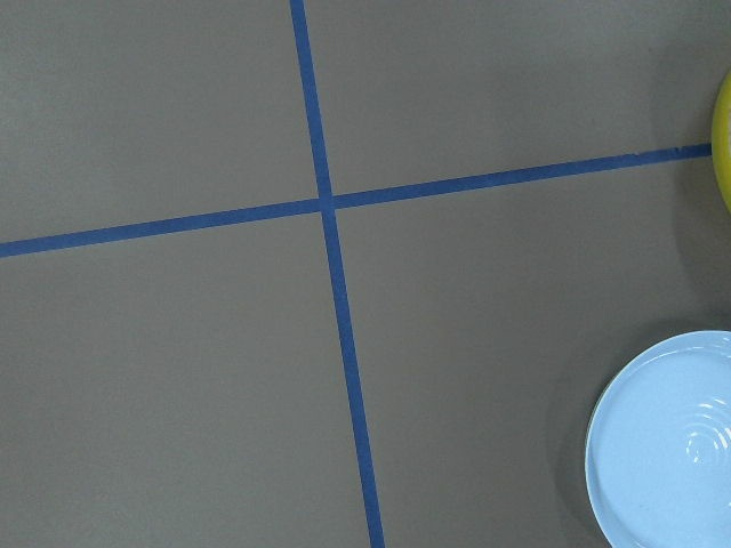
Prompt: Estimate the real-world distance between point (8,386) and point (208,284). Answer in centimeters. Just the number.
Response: 15.9

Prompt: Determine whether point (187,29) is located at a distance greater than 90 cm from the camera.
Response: no

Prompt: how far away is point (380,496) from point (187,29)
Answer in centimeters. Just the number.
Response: 36.9

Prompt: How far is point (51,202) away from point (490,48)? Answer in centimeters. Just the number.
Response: 34.1

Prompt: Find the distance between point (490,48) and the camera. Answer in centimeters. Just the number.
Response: 39.6

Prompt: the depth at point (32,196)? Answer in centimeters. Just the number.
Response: 38.1

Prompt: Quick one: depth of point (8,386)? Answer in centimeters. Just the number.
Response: 37.7

